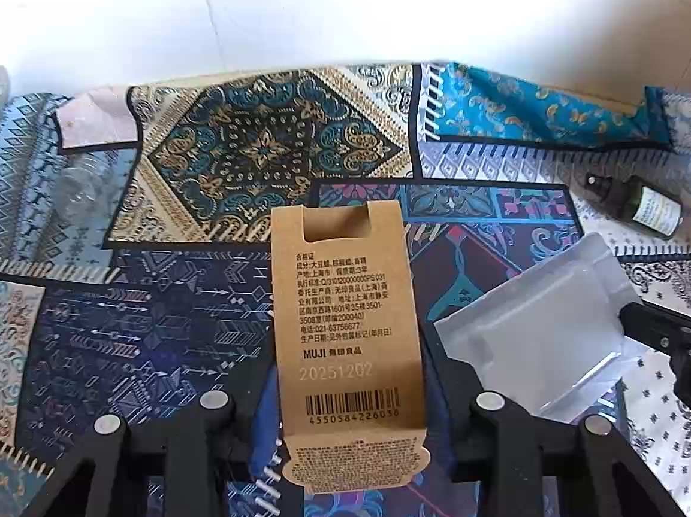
The brown cardboard box has a width of 38 mm.
The patterned cloth sits 200 mm from the camera.
Between the brown cardboard box and the plastic bag, the one more in the foreground is the brown cardboard box.
